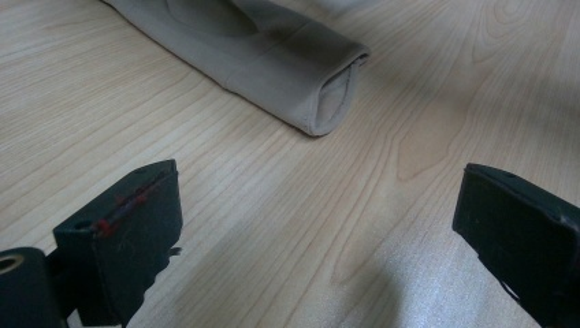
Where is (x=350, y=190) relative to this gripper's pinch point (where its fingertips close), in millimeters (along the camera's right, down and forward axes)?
(17, 4, 19)

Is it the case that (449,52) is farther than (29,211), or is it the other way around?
(449,52)

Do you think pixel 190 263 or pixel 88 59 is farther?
pixel 88 59

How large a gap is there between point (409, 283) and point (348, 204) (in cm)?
3.8

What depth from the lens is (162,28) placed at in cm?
18.7

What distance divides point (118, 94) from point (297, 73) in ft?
0.319

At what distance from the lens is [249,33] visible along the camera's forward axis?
0.190m

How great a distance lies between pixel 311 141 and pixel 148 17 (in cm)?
14.0

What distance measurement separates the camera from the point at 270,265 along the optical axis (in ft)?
0.359

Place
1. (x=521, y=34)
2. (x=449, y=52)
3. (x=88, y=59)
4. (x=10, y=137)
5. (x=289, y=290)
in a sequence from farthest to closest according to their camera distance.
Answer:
(x=521, y=34) → (x=449, y=52) → (x=88, y=59) → (x=10, y=137) → (x=289, y=290)

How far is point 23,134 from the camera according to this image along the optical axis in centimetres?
13.5

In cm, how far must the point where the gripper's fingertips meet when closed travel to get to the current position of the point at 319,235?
2.2

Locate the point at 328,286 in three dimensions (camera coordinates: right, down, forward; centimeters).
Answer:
(1.4, 4.4, 10.7)

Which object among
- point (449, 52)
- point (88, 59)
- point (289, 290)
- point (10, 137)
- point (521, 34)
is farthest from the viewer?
point (521, 34)

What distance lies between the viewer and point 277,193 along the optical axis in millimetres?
129

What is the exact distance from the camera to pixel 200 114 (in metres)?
0.153

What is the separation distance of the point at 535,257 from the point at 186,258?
103mm

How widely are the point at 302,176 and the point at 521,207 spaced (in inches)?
3.24

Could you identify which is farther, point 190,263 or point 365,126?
point 365,126

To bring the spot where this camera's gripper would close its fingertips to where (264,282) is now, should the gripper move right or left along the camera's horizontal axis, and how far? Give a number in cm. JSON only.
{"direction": "left", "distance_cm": 1.9}

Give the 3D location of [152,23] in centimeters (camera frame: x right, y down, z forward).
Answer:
(-8.8, -9.0, 18.9)

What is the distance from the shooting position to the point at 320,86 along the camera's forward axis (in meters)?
0.163

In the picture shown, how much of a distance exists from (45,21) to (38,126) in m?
0.100

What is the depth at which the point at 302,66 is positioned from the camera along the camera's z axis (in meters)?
0.173

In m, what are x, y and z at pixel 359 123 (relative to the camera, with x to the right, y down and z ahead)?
(0.037, -0.022, 0.159)

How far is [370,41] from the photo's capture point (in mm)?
209

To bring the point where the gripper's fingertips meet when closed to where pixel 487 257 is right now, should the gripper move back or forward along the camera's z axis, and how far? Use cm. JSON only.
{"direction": "back", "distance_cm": 3.5}
